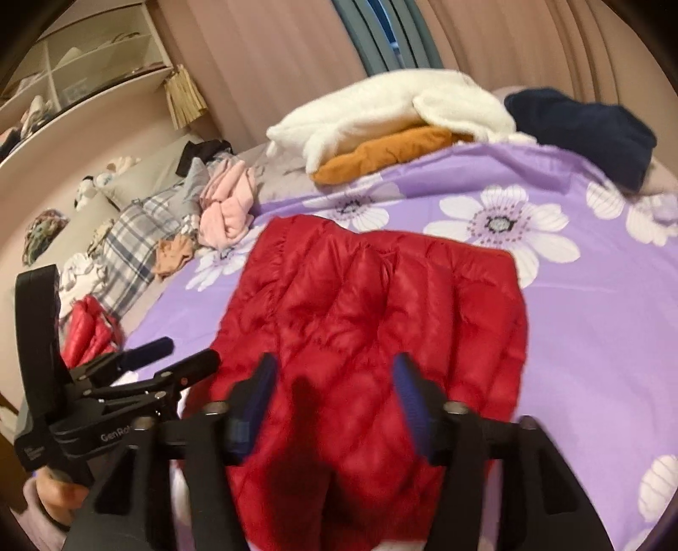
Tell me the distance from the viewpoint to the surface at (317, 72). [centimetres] The camera is 89.7cm from the surface at (317, 72).
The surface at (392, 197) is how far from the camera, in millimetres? It's about 448mm away.
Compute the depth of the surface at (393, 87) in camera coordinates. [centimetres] It's 39.2cm away.
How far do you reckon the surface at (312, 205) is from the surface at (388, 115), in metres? Around 0.248m, point to point.
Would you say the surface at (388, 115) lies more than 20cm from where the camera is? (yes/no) Yes.
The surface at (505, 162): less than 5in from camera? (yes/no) No.
